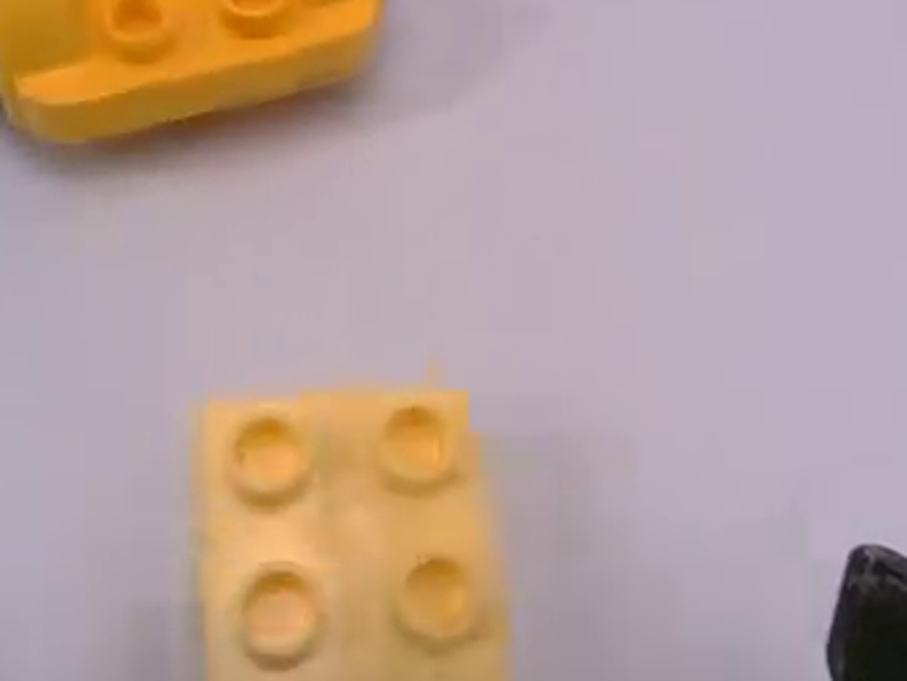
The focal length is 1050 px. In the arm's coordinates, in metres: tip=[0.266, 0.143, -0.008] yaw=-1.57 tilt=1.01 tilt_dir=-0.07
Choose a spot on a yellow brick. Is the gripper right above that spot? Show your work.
Yellow brick: at (355, 621)
Spot straight below the gripper: (341, 632)
Gap right in the image ~ 0.001 m
Gap up in the image ~ 0.001 m
Image right, in the arm's axes = (cos(yaw), sin(yaw)) = (cos(-1.57), sin(-1.57)) = (0.001, -1.000)
Image up, in the arm's axes = (-sin(yaw), cos(yaw)) = (1.000, 0.001)
Move = gap right * image right + gap up * image up = 0.001 * (0.001, -1.000) + 0.001 * (1.000, 0.001) = (0.001, -0.001) m
Goal = tip + move = (0.266, 0.143) + (0.001, -0.001) = (0.267, 0.142) m
Length of the move = sqrt(0.001**2 + (-0.001)**2) = 0.001 m
Lined up (within 0.02 m)? 0.001 < 0.02, so yes
